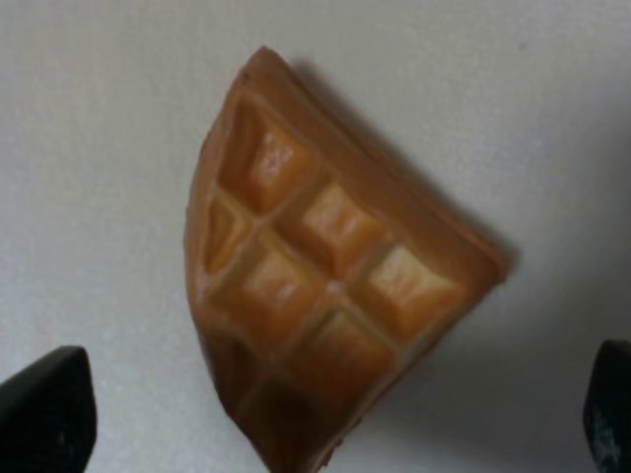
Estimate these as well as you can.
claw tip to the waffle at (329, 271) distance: 3.0 cm
